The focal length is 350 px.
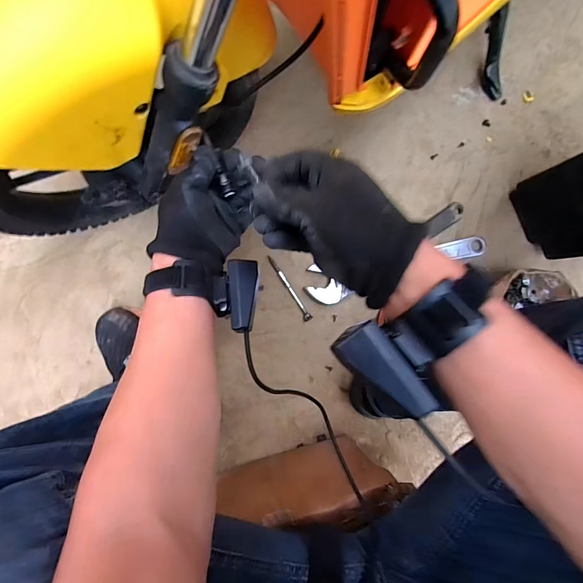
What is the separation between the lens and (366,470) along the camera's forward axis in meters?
0.49

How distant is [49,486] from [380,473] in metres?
0.41

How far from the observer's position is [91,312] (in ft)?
2.06

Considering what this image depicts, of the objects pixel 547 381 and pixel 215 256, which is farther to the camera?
pixel 215 256

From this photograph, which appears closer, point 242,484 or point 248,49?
point 248,49

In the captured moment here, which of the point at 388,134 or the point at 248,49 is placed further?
the point at 388,134

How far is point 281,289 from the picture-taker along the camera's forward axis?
65.2 cm

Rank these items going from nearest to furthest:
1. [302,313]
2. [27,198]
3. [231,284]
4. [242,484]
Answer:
[231,284]
[27,198]
[242,484]
[302,313]

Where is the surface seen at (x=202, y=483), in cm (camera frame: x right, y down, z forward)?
(-6.0, 13.0, 23.7)

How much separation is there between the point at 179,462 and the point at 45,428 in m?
0.17

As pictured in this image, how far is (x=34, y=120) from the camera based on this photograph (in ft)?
0.85

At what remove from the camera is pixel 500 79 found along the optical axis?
27.94 inches

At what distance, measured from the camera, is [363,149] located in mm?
668

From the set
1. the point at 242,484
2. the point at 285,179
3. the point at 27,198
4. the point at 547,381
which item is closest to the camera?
the point at 547,381

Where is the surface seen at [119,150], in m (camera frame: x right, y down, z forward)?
(-0.162, -0.133, 0.330)

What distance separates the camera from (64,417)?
0.33 meters

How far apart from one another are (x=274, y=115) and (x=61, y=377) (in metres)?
0.62

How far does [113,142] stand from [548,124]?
83.3cm

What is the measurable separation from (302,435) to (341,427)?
0.07 metres

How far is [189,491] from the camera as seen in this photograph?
227 mm

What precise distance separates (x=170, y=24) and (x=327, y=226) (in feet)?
0.69

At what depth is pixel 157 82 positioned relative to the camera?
29.2cm

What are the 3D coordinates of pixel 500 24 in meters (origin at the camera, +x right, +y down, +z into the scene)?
(0.376, -0.479, 0.629)
